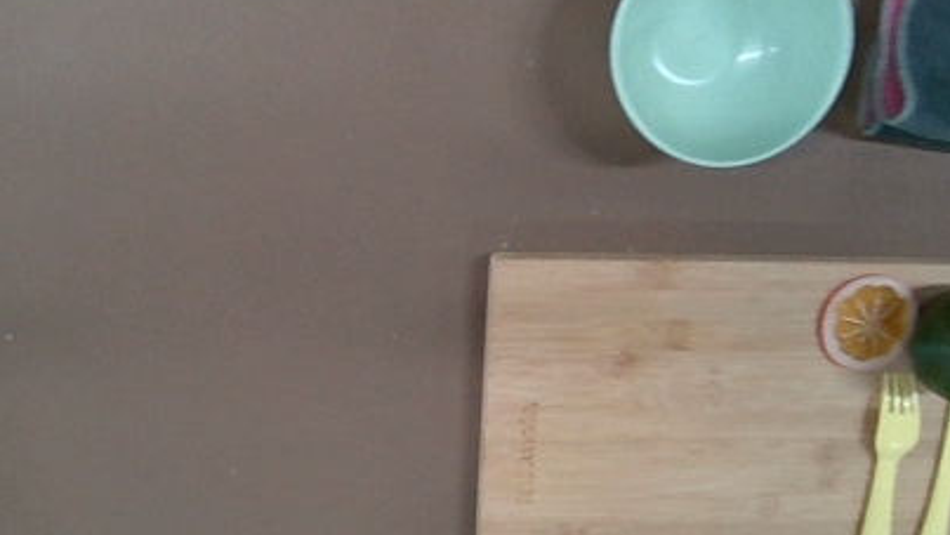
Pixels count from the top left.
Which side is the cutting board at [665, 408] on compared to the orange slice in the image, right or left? left
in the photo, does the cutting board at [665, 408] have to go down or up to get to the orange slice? up
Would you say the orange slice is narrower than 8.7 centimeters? yep
